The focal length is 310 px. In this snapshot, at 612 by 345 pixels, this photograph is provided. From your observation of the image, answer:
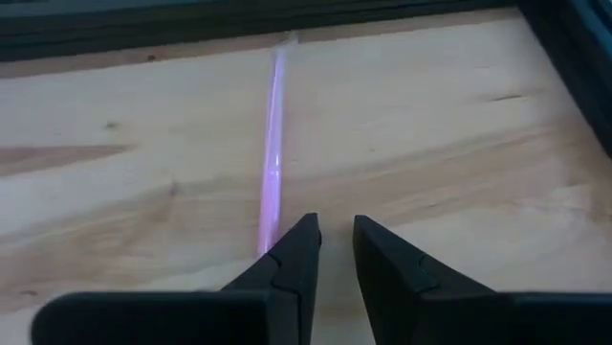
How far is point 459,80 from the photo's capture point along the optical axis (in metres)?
0.12

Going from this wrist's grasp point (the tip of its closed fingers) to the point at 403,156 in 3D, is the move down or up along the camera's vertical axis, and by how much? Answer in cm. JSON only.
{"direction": "up", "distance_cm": 2.5}

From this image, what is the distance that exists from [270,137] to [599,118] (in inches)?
5.04

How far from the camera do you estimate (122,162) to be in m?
0.10

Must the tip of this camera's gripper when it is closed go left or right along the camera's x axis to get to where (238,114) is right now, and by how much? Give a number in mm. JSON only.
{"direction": "left", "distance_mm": 34}

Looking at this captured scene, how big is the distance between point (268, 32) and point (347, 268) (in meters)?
0.09

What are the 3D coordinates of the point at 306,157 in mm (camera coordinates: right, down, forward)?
(0, -6, 107)

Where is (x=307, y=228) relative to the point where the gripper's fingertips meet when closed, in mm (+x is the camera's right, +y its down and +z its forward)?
(-10, -3, -17)

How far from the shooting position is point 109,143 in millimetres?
102

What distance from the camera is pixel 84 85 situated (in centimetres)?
10.9

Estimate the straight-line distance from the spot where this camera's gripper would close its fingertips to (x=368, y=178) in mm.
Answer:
21

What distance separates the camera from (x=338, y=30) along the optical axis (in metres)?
0.13

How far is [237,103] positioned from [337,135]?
0.122 ft

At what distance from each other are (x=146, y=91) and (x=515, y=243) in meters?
0.14

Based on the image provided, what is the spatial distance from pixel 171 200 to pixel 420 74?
0.10 metres

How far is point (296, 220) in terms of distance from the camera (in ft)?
0.33

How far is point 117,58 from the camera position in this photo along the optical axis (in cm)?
11.4

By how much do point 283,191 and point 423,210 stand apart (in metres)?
0.05

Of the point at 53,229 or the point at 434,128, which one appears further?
the point at 434,128

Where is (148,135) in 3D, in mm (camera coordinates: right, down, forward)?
(-53, -13, 104)

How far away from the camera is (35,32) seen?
0.362ft

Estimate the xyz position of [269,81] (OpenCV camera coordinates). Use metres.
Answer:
(-0.013, -0.034, 0.116)

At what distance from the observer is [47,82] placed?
0.358 feet
